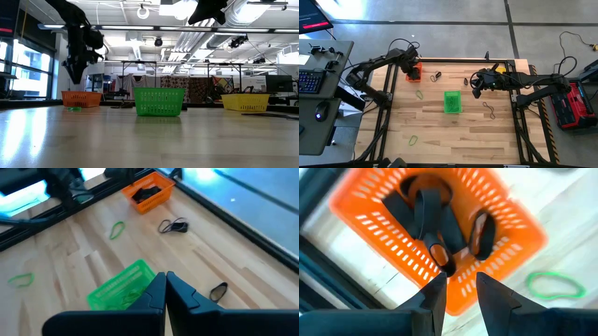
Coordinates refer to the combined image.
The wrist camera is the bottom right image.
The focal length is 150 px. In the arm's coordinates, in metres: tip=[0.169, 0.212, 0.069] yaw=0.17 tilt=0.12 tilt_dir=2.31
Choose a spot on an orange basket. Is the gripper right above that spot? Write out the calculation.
Orange basket: at (495, 229)
Spot straight below the gripper: (462, 253)
Offset right in the picture ≈ 0.035 m
Offset up in the picture ≈ 0.031 m
Picture right, in the arm's axes = (cos(yaw), sin(yaw)) = (cos(0.17), sin(0.17)) = (0.986, 0.169)
Picture up, in the arm's axes = (-sin(yaw), cos(yaw)) = (-0.169, 0.986)
Move = offset right * picture right + offset up * picture up = 0.035 * (0.986, 0.169) + 0.031 * (-0.169, 0.986) = (0.029, 0.036) m
Target = tip + move = (0.169, 0.212) + (0.029, 0.036) = (0.198, 0.248) m
Distance to move = sqrt(0.029^2 + 0.036^2) = 0.046 m
Lined up (within 0.02 m)? 0.046 >= 0.02, so no
